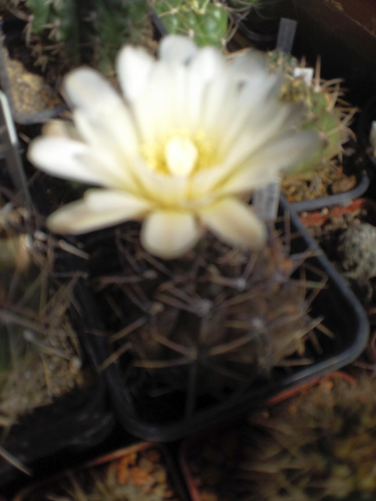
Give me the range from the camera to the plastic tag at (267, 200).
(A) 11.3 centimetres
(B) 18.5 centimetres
(B)
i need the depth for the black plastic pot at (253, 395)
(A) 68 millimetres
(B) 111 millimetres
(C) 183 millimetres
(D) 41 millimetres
(C)
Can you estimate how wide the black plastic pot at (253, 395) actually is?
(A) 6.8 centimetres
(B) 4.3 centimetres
(A)
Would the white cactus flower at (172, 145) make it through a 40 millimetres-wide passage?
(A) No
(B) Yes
(A)
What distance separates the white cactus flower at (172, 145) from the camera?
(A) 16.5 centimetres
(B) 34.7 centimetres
(A)
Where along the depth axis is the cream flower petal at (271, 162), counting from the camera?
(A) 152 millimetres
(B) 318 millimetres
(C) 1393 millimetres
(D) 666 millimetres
(A)
